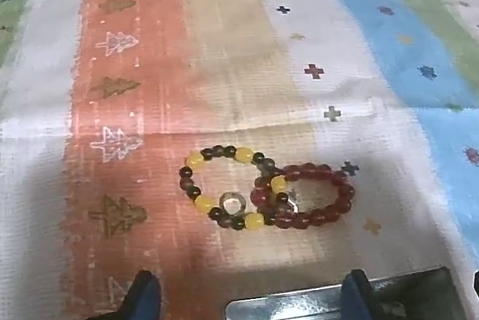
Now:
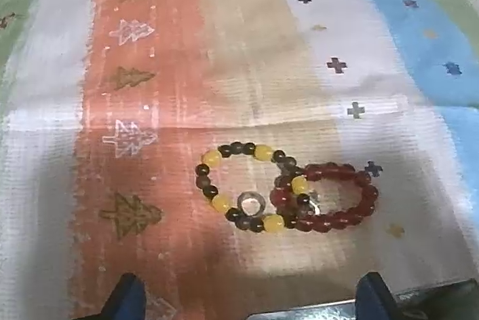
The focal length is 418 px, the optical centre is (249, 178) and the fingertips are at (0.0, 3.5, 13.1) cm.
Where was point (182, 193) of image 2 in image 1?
[167, 194]
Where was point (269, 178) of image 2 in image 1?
[250, 179]
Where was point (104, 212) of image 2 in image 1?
[93, 213]
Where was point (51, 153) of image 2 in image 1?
[42, 159]
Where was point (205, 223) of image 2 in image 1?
[188, 222]
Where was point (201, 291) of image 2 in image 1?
[186, 286]
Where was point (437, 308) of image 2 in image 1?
[413, 297]
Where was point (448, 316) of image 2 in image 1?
[424, 305]
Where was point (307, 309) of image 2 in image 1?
[286, 298]
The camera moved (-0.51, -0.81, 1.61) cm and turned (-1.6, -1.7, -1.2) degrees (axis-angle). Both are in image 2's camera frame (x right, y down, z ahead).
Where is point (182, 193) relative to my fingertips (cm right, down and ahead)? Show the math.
In image 1: (167, 194)
Lens distortion: small
With the camera's turn undone = (167, 194) rotated by (1.6, 1.7, 1.2) degrees = (180, 181)
Shift in y = 181 - 193 = -12 px
Pixels from centre = 181 - 178 = 3 px
Depth = (focal length * move down - pixels from centre * move ahead) / shift = (418 * (-0.81) - 3 * 1.61) / (-12) = (-338.58 - 4.83) / (-12) = -343.41 / (-12) = 28.6 cm
Right of the camera = (x - centre x) * depth / focal length = (182 - 249) * 28.6 / 418 = -4.6 cm
Down from the camera = (y - centre y) * depth / focal length = (193 - 178) * 28.6 / 418 = 1.0 cm
Offset = (right, down, depth) - fingertips = (-4.6, 1.0, 28.6) - (0.0, 3.5, 13.1) = (-4.6, -2.5, 15.5) cm
Between the fingers? no
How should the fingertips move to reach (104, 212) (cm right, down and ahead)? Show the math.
In image 1: (93, 213)
Lens distortion: small
With the camera's turn undone = (93, 213) rotated by (1.6, 1.7, 1.2) degrees = (107, 198)
Shift in y = 198 - 212 = -14 px
Pixels from centre = 198 - 178 = 20 px
Depth = (focal length * move down - pixels from centre * move ahead) / shift = (418 * (-0.81) - 20 * 1.61) / (-14) = (-338.58 - 32.2) / (-14) = -370.78 / (-14) = 26.5 cm
Right of the camera ~ -9.6 cm
Down from the camera ~ 2.2 cm
Offset = (right, down, depth) - fingertips = (-9.6, 2.2, 26.5) - (0.0, 3.5, 13.1) = (-9.6, -1.3, 13.4) cm
Between the fingers? no
